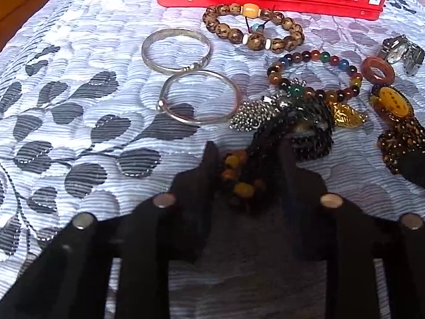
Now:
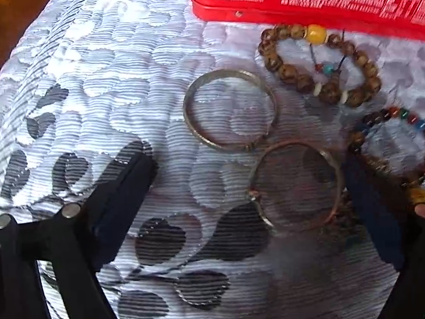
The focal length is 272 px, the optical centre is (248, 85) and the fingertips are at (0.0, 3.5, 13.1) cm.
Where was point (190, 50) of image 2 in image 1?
[152, 23]
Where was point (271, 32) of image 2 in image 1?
[213, 7]
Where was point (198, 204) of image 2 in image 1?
[144, 105]
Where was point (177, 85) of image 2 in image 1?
[140, 40]
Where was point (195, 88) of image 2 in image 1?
[152, 41]
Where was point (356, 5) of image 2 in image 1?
out of view
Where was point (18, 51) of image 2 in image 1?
[21, 30]
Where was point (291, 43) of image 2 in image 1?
[231, 17]
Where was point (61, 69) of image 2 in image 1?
[56, 36]
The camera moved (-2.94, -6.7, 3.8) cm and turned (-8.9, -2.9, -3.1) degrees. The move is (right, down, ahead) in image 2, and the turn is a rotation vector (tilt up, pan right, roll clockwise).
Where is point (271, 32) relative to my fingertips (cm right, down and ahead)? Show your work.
Match in image 1: (213, 7)
Lens distortion: small
With the camera's turn undone = (213, 7) rotated by (8.9, 2.9, 3.1) degrees = (231, -42)
Shift in y = -42 - 32 = -74 px
Pixels from centre = -42 - 85 = -127 px
Depth = (focal length * move down - pixels from centre * move ahead) / shift = (272 * (-6.7) - (-127) * 3.8) / (-74) = (-1822.4 - (-482.6)) / (-74) = -1339.8 / (-74) = 18.1 cm
Right of the camera = (x - centre x) * depth / focal length = (271 - 248) * 18.1 / 272 = 1.5 cm
Down from the camera = (y - centre y) * depth / focal length = (32 - 85) * 18.1 / 272 = -3.5 cm
From the fingertips = (right, down, depth) - fingertips = (1.5, -3.5, 18.1) - (0.0, 3.5, 13.1) = (1.5, -7.0, 5.0) cm
Between the fingers? no
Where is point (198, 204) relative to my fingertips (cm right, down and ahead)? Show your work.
Match in image 1: (144, 105)
Lens distortion: significant, but it mostly cancels in the depth
With the camera's turn undone = (144, 105) rotated by (8.9, 2.9, 3.1) degrees = (160, 57)
Shift in y = 57 - 204 = -147 px
Pixels from centre = 57 - 85 = -28 px
Depth = (focal length * move down - pixels from centre * move ahead) / shift = (272 * (-6.7) - (-28) * 3.8) / (-147) = (-1822.4 - (-106.4)) / (-147) = -1716 / (-147) = 11.7 cm
Right of the camera ≈ -2.3 cm
Down from the camera ≈ 5.5 cm
From the fingertips = (right, down, depth) - fingertips = (-2.3, 5.5, 11.7) - (0.0, 3.5, 13.1) = (-2.3, 2.0, -1.4) cm
Between the fingers? maybe
